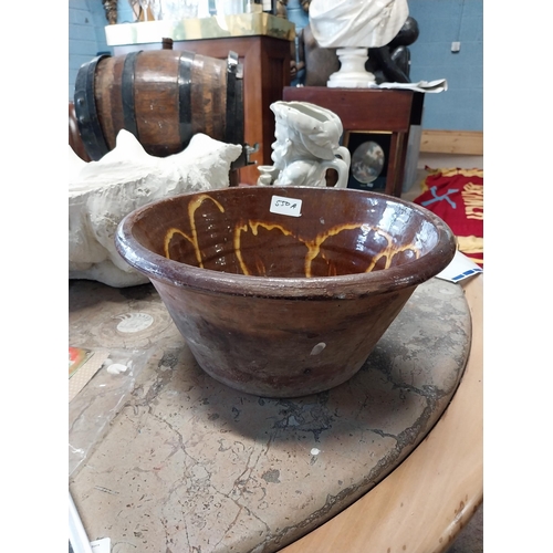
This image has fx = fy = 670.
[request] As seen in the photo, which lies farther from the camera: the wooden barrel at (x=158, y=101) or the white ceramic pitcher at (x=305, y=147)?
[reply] The wooden barrel
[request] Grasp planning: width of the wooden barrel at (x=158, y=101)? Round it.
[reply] Roughly 0.3 meters
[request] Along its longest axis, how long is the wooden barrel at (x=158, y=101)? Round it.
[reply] Roughly 0.4 meters
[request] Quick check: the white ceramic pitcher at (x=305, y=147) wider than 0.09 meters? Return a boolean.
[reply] True
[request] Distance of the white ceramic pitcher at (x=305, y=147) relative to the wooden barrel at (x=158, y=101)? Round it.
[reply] Roughly 0.5 meters
